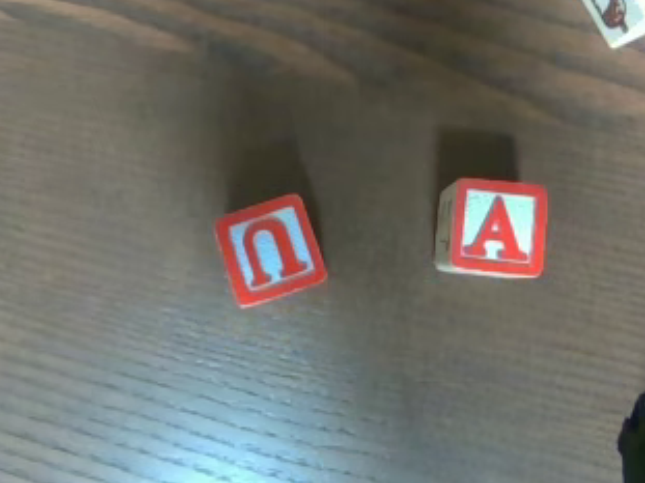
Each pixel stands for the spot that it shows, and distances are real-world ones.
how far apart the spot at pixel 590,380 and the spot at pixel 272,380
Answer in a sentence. The distance separating the spot at pixel 590,380 and the spot at pixel 272,380 is roughly 0.114 m.
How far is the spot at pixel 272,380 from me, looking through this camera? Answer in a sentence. The z-distance from the camera to the spot at pixel 272,380 is 0.246 m.
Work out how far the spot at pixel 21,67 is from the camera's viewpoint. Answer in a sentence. The spot at pixel 21,67 sits 0.250 m from the camera.
